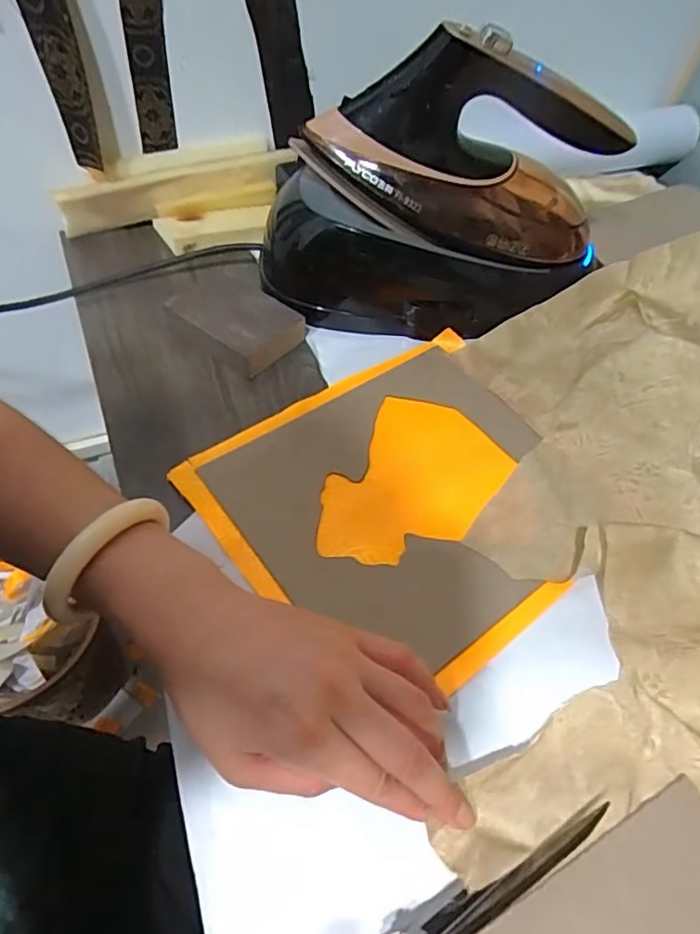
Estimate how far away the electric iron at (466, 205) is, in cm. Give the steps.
Opposite edges: (291, 141), (636, 141)
Real size across the view ≈ 27.3 cm
Size in pixels = 636 - 291 = 345 px
Focal length ≈ 560 px
Depth = focal length * real size / size in pixels = 560 * 27.3 / 345 = 44.3 cm
